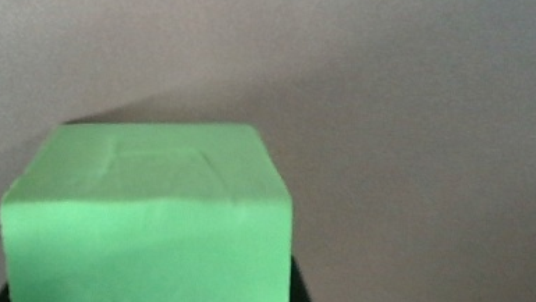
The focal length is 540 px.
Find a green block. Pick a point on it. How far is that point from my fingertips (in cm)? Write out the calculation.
Where the fingertips would meet: pixel (161, 294), depth ≈ 16.4 cm
Green block: pixel (145, 231), depth ≈ 11.1 cm
Forward = object depth − fingertip depth = 11.1 − 16.4 = -5.3 cm
Right of the fingertips ≈ 0.0 cm
Down from the fingertips ≈ -3.3 cm
Distance = √(forward² + right² + down²) = √((-5.3)² + 0.0² + (-3.3)²) = 6.2 cm
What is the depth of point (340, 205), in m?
0.179
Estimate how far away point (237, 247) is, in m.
0.112
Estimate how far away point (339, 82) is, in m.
0.170
